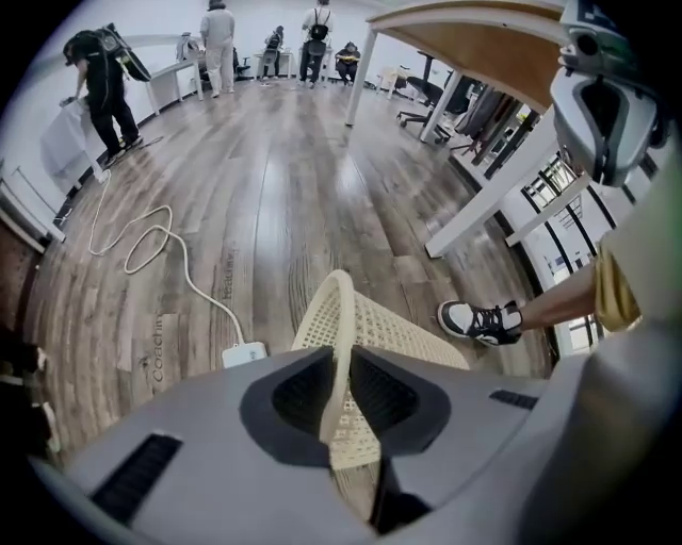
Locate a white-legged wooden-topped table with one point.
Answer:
(469, 37)

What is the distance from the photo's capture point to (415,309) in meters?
0.411

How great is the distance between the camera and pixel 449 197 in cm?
72.0

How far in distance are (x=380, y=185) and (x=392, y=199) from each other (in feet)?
0.290

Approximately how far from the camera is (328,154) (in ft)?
2.202

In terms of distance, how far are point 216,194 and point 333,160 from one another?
0.509 m

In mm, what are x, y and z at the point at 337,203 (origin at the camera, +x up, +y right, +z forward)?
(225, -11, 528)

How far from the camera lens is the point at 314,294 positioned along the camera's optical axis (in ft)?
1.247

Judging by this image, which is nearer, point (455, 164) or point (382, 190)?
point (382, 190)

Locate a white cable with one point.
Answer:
(140,244)

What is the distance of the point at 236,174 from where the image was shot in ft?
1.698

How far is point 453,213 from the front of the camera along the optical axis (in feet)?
2.162

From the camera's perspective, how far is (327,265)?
421 mm

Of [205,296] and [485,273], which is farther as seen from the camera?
[485,273]

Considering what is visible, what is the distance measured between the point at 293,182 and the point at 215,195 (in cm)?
28.9

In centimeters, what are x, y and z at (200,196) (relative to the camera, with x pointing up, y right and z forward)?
(26.6, -50.9, 44.4)

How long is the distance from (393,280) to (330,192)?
0.381 meters

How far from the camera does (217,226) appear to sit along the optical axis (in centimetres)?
40.8

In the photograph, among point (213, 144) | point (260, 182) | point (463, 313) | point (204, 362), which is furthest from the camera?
point (213, 144)
